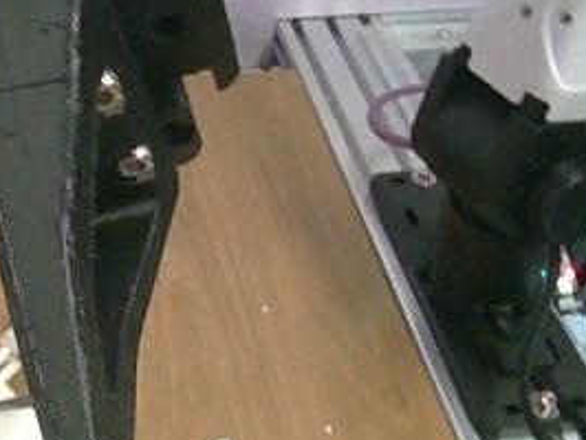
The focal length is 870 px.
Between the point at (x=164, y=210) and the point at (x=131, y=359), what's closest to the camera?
point at (x=131, y=359)
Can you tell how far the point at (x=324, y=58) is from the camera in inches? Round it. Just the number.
28
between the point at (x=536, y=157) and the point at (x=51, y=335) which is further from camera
point at (x=536, y=157)
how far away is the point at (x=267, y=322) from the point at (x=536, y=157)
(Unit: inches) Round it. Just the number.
7
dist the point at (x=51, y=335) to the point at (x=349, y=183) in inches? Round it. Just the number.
19
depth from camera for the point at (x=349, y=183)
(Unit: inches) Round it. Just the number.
23
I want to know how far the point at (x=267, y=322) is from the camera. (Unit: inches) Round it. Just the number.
19
